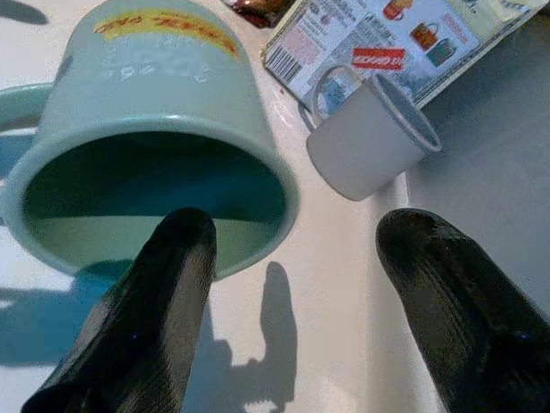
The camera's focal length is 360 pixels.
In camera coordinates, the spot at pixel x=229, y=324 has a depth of 16.2 cm.
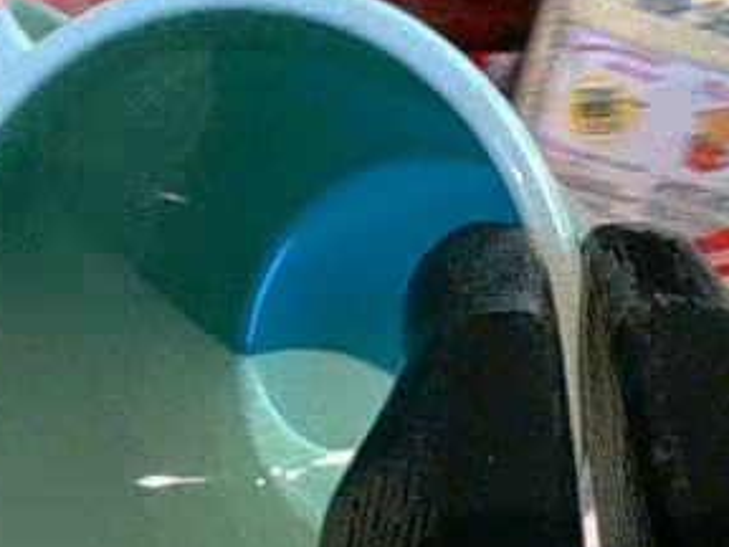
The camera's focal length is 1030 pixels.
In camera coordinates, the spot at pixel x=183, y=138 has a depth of 14.2 cm.
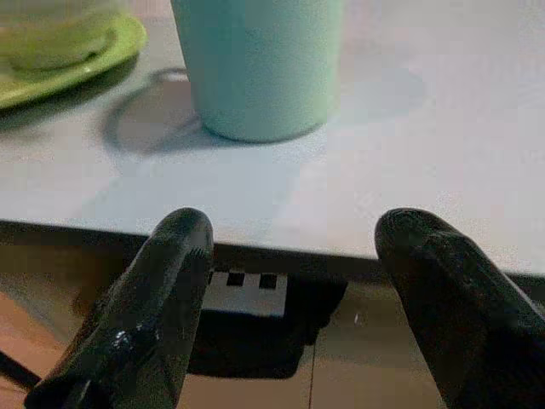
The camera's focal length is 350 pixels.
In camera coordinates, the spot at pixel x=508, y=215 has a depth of 12.8 cm.
